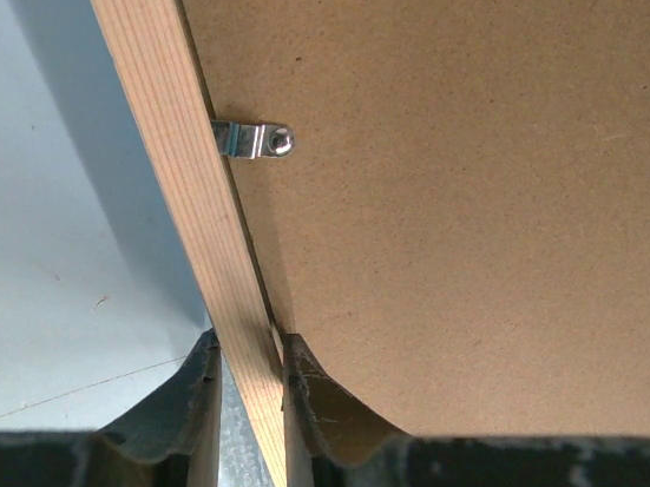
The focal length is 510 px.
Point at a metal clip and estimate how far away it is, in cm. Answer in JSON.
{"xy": [254, 139], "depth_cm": 12.4}
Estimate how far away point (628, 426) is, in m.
0.229
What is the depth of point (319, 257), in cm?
14.9
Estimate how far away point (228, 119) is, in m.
0.123
